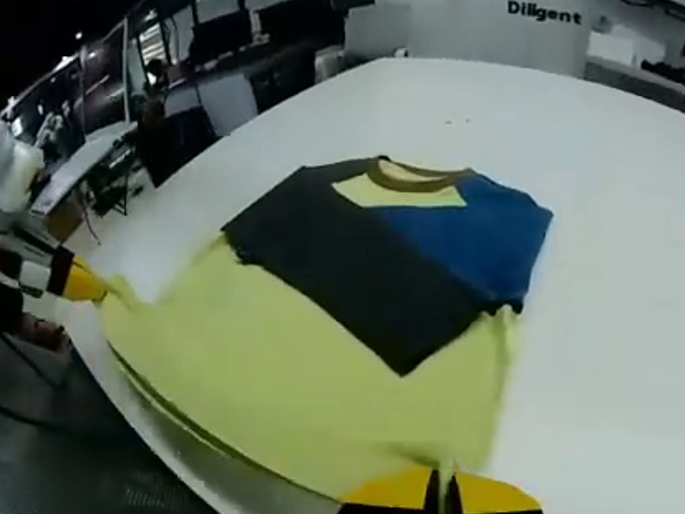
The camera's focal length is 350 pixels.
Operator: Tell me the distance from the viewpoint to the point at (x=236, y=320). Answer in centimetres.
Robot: 30.1 centimetres
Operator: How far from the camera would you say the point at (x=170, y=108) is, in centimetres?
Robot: 242.4 centimetres
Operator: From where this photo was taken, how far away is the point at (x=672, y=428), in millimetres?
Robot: 136 millimetres
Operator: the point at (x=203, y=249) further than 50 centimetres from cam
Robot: no
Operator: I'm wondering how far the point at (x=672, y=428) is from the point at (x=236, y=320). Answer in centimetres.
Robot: 36.2 centimetres
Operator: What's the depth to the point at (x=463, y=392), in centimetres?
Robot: 20.9 centimetres
